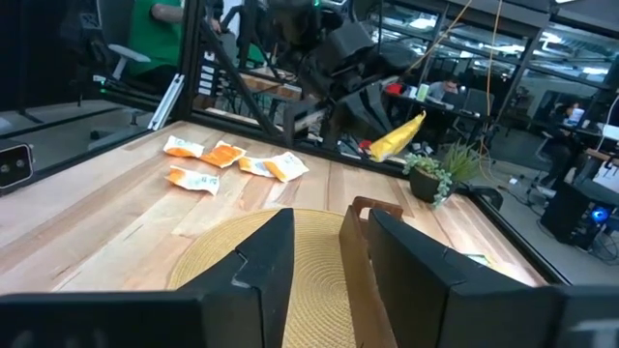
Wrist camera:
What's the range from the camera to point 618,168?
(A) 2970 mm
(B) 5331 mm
(A) 2970 mm
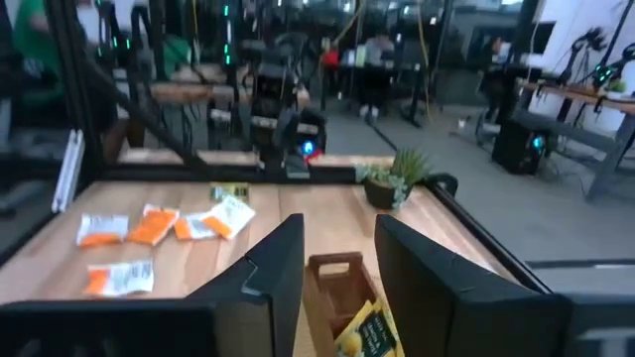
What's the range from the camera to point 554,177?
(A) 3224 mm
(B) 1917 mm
(A) 3224 mm
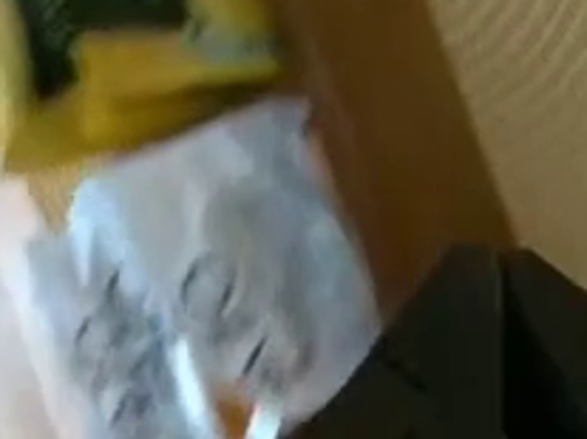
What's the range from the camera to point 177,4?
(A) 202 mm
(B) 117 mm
(A) 202 mm
